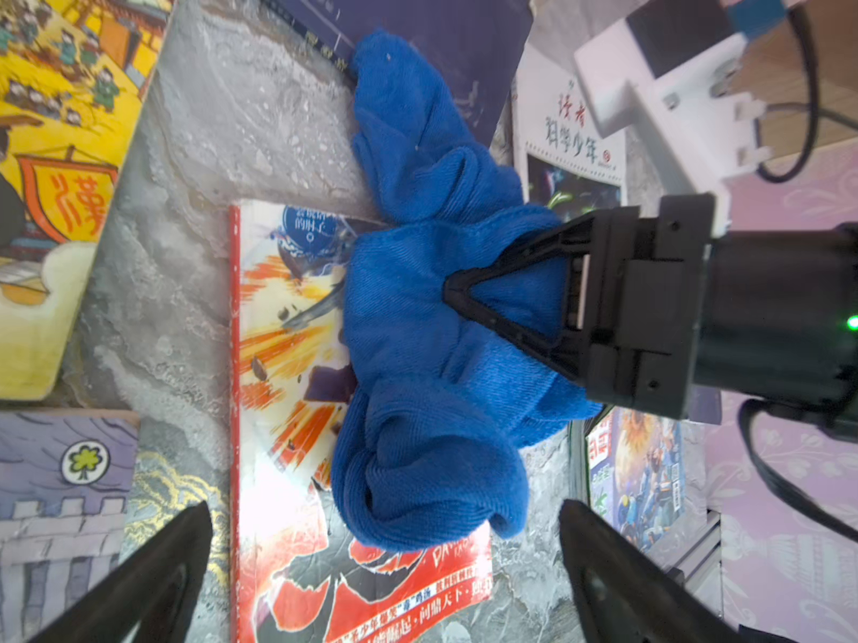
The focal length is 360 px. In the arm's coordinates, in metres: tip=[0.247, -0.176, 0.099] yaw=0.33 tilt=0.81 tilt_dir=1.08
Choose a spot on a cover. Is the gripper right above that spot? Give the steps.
Cover: at (1, 492)
Spot straight below the gripper: (278, 448)
Error right in the image ≈ -0.084 m
Error up in the image ≈ 0.002 m
Image right, in the arm's axes = (cos(yaw), sin(yaw)) = (cos(0.33), sin(0.33)) = (0.946, 0.324)
Image up, in the arm's axes = (-sin(yaw), cos(yaw)) = (-0.324, 0.946)
Move = error right · image right + error up · image up = -0.084 · (0.946, 0.324) + 0.002 · (-0.324, 0.946) = (-0.080, -0.025) m
Target = tip + move = (0.247, -0.176) + (-0.080, -0.025) = (0.167, -0.201) m
Distance to move = √((-0.080)² + (-0.025)²) = 0.084 m
Lined up (within 0.02 m)? 0.084 ≥ 0.02, so no
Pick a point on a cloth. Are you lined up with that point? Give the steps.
Cloth: at (455, 400)
Spot straight below the gripper: (278, 448)
Error right in the image ≈ 0.058 m
Error up in the image ≈ 0.019 m
Image right, in the arm's axes = (cos(yaw), sin(yaw)) = (cos(0.33), sin(0.33)) = (0.946, 0.324)
Image up, in the arm's axes = (-sin(yaw), cos(yaw)) = (-0.324, 0.946)
Move = error right · image right + error up · image up = 0.058 · (0.946, 0.324) + 0.019 · (-0.324, 0.946) = (0.049, 0.037) m
Target = tip + move = (0.247, -0.176) + (0.049, 0.037) = (0.296, -0.139) m
Distance to move = √(0.049² + 0.037²) = 0.061 m
Lined up (within 0.02 m)? 0.061 ≥ 0.02, so no
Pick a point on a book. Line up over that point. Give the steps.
Book: at (12, 86)
Spot straight below the gripper: (278, 448)
Error right in the image ≈ -0.085 m
Error up in the image ≈ 0.119 m
Image right, in the arm's axes = (cos(yaw), sin(yaw)) = (cos(0.33), sin(0.33)) = (0.946, 0.324)
Image up, in the arm's axes = (-sin(yaw), cos(yaw)) = (-0.324, 0.946)
Move = error right · image right + error up · image up = -0.085 · (0.946, 0.324) + 0.119 · (-0.324, 0.946) = (-0.119, 0.085) m
Target = tip + move = (0.247, -0.176) + (-0.119, 0.085) = (0.128, -0.091) m
Distance to move = √((-0.119)² + 0.085²) = 0.146 m
Already lined up (within 0.02 m)? 0.146 ≥ 0.02, so no
